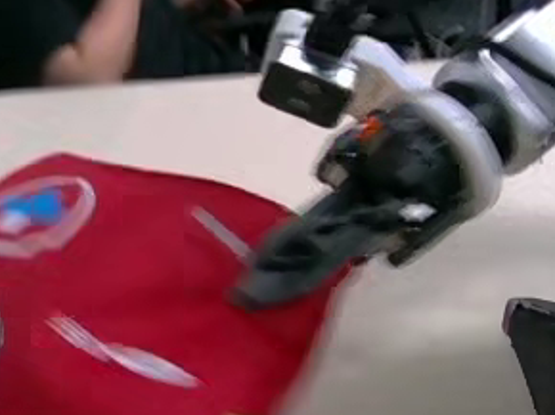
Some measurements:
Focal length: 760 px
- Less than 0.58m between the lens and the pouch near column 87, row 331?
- yes
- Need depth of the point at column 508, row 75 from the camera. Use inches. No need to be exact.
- 13in
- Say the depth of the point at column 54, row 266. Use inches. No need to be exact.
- 11in
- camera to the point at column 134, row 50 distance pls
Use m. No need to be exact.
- 1.02m
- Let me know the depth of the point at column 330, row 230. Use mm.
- 309mm
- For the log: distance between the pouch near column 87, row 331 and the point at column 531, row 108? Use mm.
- 203mm
